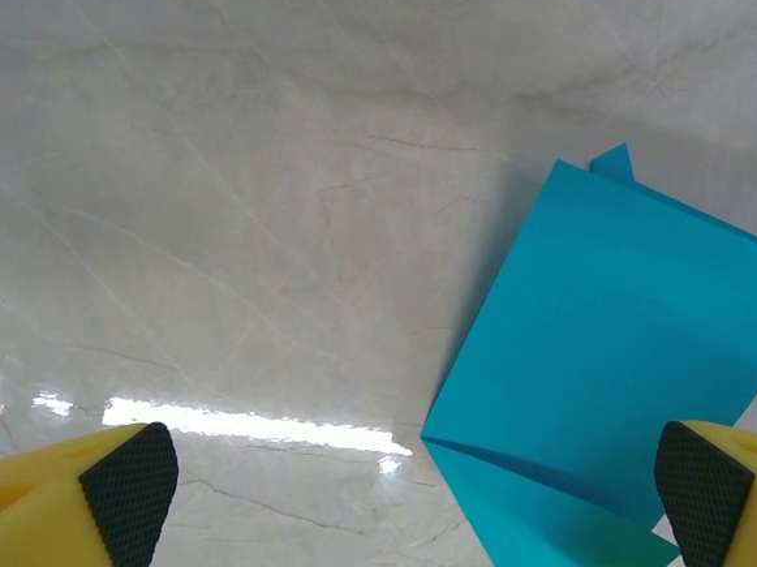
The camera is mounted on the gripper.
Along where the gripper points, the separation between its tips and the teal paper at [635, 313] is 2.7 in.
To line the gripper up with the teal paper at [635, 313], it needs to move 2.8 in right.
